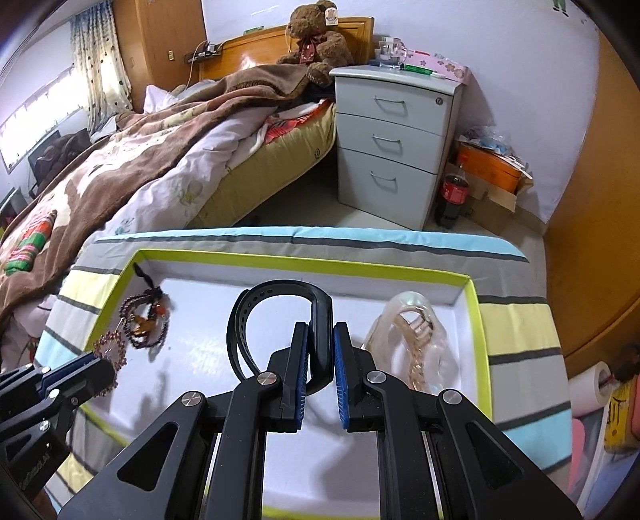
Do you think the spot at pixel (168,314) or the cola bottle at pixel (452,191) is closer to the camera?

The spot at pixel (168,314).

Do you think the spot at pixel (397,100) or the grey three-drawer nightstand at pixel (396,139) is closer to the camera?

The spot at pixel (397,100).

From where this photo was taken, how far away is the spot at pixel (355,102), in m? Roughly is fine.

0.65 meters.

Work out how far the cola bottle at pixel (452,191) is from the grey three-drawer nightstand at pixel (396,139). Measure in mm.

282 millimeters.

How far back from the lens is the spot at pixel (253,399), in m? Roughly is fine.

0.06 meters.

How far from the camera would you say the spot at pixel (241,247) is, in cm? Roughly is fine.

21 centimeters.

